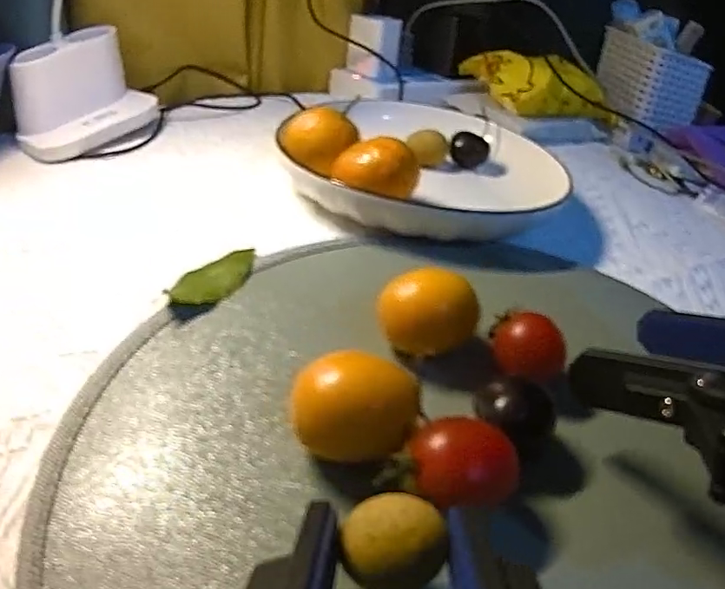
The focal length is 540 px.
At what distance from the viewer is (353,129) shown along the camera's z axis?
0.292 m

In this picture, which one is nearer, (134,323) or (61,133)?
(134,323)

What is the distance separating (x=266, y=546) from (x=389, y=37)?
426 millimetres

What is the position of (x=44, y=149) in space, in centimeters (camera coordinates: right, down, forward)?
(-22.0, -11.0, 31.5)

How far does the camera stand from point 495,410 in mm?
155

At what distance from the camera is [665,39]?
1.524 feet

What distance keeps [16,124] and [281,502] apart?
37.0 centimetres

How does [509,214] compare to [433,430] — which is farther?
[509,214]

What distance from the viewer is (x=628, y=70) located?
1.607ft

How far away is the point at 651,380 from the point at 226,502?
0.126 meters

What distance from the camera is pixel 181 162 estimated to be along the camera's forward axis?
32.6 cm

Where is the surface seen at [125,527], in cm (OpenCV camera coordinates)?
(-6.7, 6.2, 12.6)

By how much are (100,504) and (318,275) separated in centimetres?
13.4

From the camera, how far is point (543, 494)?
0.151 metres

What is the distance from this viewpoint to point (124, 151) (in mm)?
337

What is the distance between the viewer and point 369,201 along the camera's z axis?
245 mm

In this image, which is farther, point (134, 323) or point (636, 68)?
point (636, 68)

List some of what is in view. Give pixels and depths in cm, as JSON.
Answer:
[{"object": "small tan-green fruit", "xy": [394, 542], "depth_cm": 10.3}, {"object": "green leaf", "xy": [211, 284], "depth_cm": 21.7}, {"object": "round grey-green mat", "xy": [182, 488], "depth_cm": 14.0}, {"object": "dark plum-like fruit", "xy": [516, 407], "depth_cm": 15.4}]
